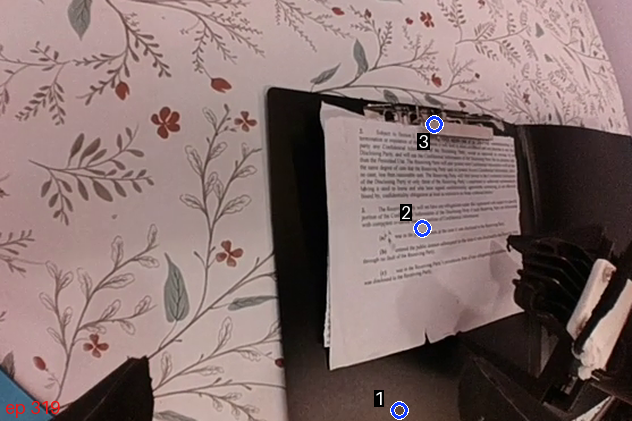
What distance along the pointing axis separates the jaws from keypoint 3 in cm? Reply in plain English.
Roughly 19.8 cm ahead of the tips.
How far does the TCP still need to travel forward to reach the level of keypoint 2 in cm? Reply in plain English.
15.1 cm or so.
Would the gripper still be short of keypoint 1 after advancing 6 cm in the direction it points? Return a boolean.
true
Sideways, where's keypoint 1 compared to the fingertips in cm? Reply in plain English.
6.3 cm right to line up with keypoint 1.
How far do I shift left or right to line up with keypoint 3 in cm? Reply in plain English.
Around 9.2 cm right.
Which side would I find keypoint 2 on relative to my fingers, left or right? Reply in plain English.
Hmm, right.
